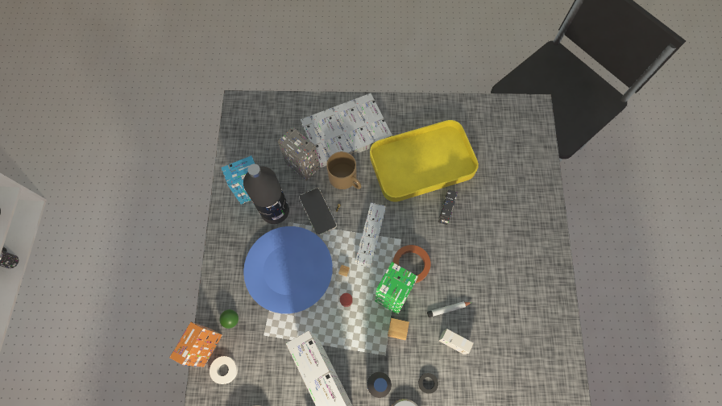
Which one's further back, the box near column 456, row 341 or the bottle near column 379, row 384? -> the box
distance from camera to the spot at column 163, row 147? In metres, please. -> ~2.55 m
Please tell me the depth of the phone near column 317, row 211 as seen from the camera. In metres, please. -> ~1.51 m
